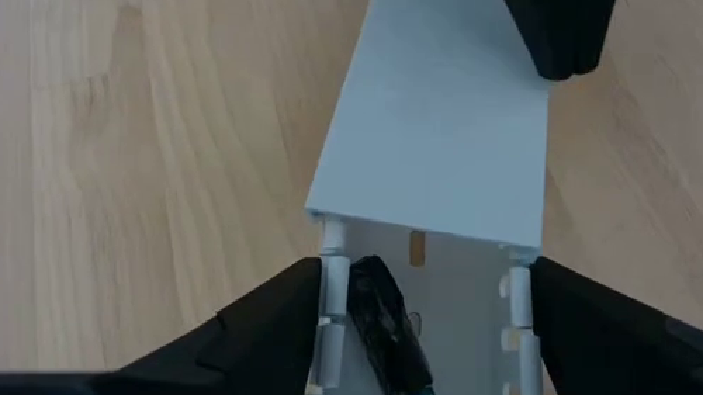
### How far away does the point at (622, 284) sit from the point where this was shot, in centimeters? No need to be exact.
Around 14 cm.

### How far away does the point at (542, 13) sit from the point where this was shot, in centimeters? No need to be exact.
Around 10 cm.

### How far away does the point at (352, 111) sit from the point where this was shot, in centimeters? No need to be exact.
Around 11 cm.

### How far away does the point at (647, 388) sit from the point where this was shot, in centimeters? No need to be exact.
Around 6 cm.

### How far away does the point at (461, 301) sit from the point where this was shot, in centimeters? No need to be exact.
Around 14 cm.

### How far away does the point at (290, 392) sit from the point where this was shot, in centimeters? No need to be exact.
Around 8 cm.

